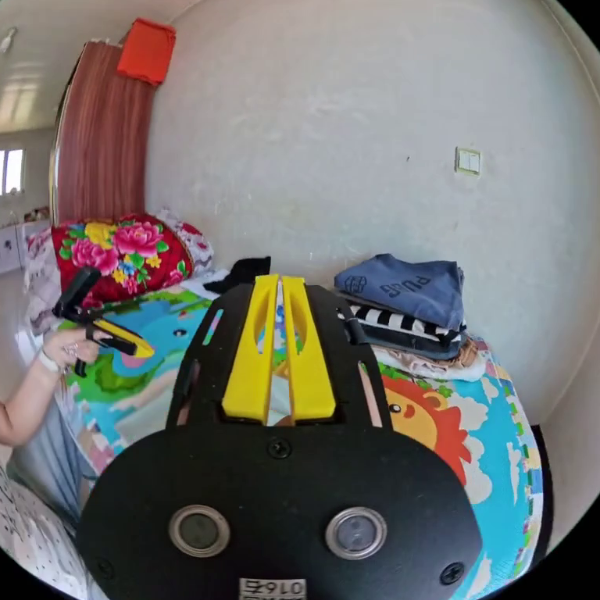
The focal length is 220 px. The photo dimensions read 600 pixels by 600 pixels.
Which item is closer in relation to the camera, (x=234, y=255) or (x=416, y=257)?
(x=416, y=257)

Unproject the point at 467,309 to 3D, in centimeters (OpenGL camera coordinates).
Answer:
(91.0, -7.1, -100.3)

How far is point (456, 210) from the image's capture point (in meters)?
0.867

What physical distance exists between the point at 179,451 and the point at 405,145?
49.35 inches

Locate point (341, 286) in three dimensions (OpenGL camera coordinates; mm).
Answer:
(162, 52, -841)

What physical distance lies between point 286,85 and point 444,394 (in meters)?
1.709

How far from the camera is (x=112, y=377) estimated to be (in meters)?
0.514

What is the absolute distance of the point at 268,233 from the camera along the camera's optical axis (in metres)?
1.343

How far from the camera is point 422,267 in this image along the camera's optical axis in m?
0.855

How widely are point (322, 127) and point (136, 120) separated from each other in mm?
1817

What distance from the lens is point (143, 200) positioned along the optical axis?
1.676m

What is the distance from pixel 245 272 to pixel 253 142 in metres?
0.845

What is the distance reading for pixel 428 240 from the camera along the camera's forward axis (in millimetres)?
982

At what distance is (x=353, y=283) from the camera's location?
82.0 centimetres

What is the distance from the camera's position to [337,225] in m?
1.153

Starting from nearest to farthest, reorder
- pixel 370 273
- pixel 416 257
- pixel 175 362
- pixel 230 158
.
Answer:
pixel 175 362 < pixel 370 273 < pixel 416 257 < pixel 230 158

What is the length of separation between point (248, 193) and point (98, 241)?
40.04 inches

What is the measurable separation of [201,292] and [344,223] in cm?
90.2

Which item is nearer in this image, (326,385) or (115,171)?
(326,385)

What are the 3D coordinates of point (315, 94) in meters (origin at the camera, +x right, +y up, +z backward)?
(0.116, 1.133, -0.892)

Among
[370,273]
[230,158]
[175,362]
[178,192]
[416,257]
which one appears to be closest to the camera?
[175,362]

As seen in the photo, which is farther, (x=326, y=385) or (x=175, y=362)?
(x=175, y=362)

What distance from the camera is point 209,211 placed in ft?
4.794
